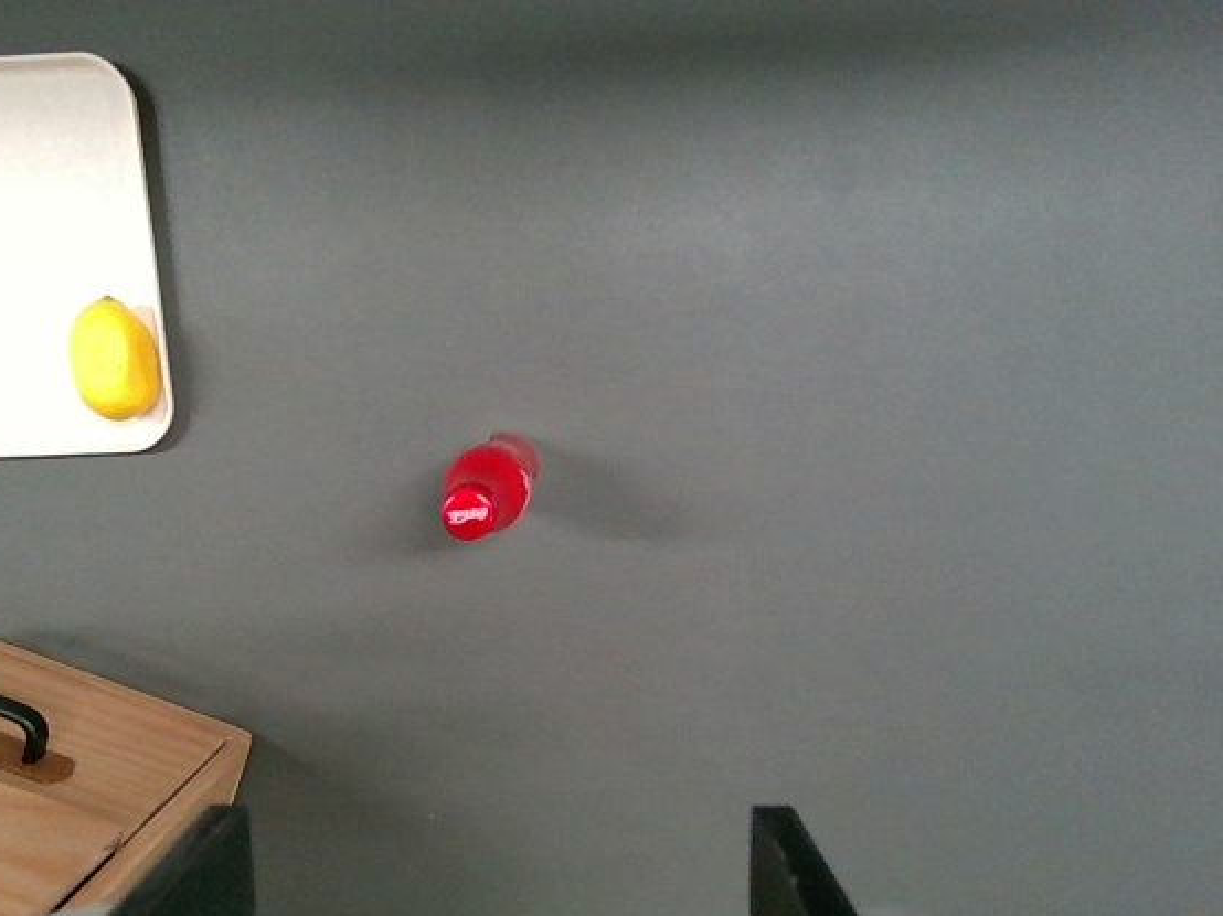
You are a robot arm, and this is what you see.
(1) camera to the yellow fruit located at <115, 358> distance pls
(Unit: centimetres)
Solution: roughly 56.7 centimetres
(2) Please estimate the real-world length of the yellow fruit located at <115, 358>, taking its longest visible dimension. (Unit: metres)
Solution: roughly 0.079 metres
